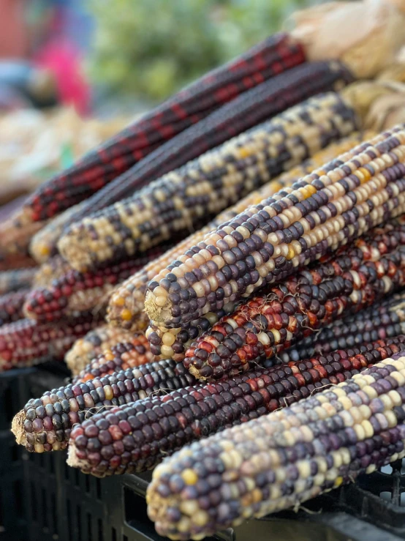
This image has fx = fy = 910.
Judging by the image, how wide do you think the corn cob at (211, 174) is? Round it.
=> Best guess: 4 centimetres.
